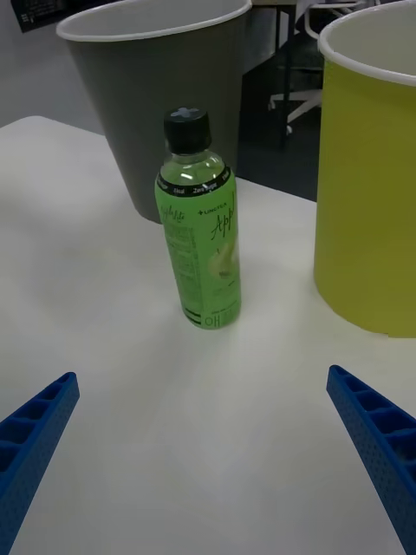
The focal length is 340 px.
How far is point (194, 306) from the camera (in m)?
0.325
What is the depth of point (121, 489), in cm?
25.7
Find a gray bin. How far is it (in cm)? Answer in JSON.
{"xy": [156, 105], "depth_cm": 34.7}
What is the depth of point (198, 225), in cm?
25.0
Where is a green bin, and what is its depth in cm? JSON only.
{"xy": [368, 183], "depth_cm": 23.3}
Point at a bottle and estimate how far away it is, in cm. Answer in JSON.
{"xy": [202, 252], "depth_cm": 27.0}
